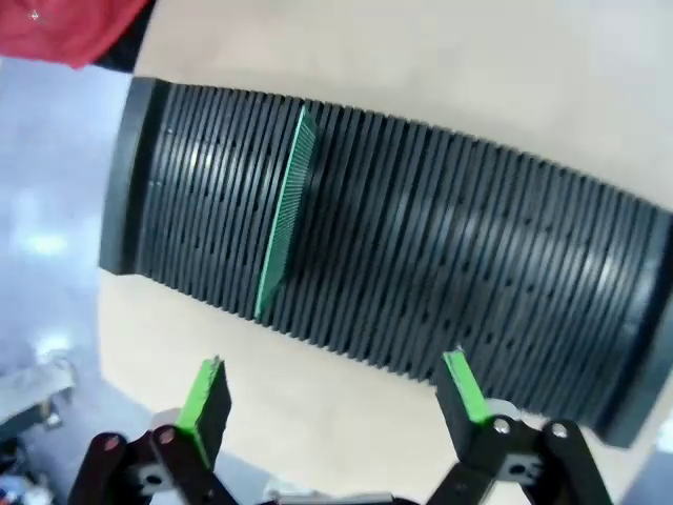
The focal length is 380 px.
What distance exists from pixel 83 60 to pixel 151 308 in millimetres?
389

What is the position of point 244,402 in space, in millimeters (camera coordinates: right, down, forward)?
(-85, 134, 331)

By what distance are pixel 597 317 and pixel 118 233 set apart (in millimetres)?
386

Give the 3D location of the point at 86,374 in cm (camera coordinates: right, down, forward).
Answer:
(-132.6, 61.5, 165.9)

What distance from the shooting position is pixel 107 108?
1378 mm

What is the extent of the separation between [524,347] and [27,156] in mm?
2426

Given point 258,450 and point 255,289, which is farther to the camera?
point 258,450

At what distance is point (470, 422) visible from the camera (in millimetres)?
97

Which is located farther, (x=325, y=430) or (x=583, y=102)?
(x=325, y=430)

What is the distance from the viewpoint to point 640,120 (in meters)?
0.212

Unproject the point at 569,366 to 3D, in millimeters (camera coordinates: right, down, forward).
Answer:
(167, 77, 229)

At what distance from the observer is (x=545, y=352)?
233mm

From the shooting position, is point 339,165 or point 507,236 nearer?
point 507,236

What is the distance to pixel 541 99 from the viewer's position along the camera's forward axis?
0.234 metres

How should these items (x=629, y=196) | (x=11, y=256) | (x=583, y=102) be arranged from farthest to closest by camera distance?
(x=11, y=256) > (x=583, y=102) > (x=629, y=196)

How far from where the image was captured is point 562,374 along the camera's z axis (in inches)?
9.09

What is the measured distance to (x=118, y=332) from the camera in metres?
0.369

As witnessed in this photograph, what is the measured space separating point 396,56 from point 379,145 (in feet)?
0.254

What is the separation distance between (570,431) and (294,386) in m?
0.257

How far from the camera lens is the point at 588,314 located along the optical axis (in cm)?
22.1

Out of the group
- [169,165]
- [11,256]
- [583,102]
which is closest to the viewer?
[583,102]

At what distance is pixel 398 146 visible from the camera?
0.248m

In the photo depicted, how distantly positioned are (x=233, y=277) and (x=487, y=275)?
0.190 meters
